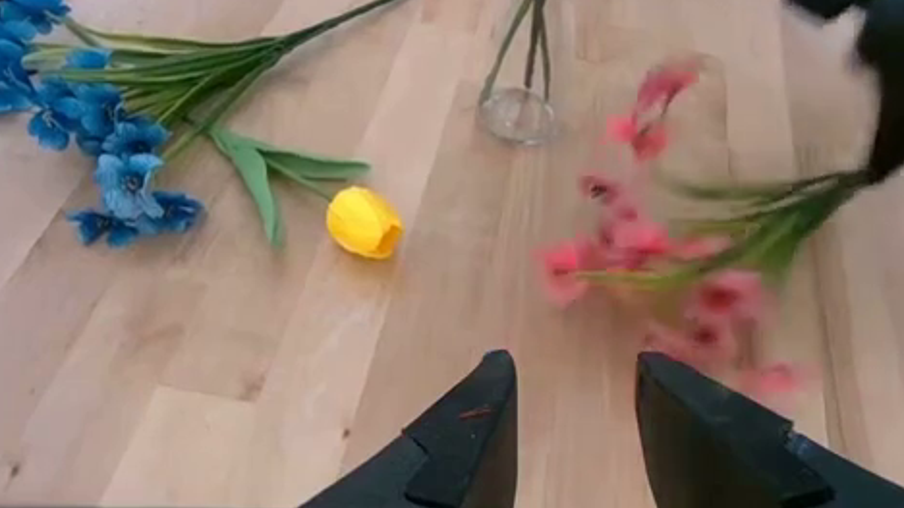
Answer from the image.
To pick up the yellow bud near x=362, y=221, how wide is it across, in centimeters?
4.2 centimeters
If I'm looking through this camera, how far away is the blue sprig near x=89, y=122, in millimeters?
329 millimeters
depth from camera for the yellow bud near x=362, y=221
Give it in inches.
12.7 inches
